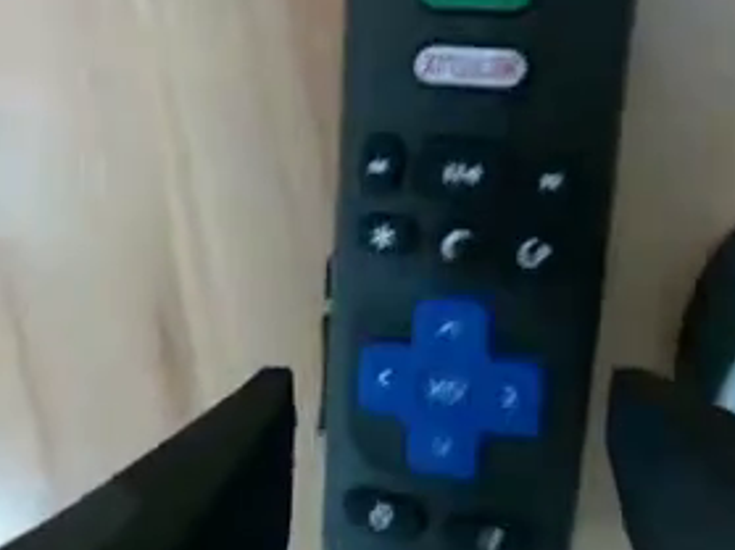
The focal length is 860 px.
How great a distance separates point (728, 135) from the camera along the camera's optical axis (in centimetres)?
12.7

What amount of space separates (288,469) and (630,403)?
0.04m

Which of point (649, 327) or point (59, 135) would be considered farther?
point (59, 135)

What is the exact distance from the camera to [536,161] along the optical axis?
0.357 ft

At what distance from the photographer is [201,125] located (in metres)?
0.15

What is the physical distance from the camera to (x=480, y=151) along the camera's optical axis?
11.0 cm

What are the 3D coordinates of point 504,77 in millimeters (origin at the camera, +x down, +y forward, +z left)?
(-25, 108, -17)

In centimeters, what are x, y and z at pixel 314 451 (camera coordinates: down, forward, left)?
(3.1, 15.2, 0.9)

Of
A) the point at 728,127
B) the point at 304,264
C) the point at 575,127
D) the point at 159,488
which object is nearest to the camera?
the point at 159,488

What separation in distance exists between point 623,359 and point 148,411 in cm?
8.6

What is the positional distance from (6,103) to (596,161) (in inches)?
4.30

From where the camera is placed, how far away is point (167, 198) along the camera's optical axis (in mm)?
152

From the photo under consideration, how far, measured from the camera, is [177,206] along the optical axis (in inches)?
5.98

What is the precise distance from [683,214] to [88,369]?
11.0cm

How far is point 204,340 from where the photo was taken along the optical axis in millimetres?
155

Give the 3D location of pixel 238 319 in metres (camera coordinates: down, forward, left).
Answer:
(0.008, 0.153, 0.023)

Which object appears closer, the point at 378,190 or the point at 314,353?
the point at 378,190

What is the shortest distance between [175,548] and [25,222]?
0.11 meters

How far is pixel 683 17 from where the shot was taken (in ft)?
0.41

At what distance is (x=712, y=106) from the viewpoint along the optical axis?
12.7 centimetres

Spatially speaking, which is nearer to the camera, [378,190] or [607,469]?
[378,190]

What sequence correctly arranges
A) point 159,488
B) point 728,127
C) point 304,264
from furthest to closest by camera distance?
point 304,264 > point 728,127 > point 159,488

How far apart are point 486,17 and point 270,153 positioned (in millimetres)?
52
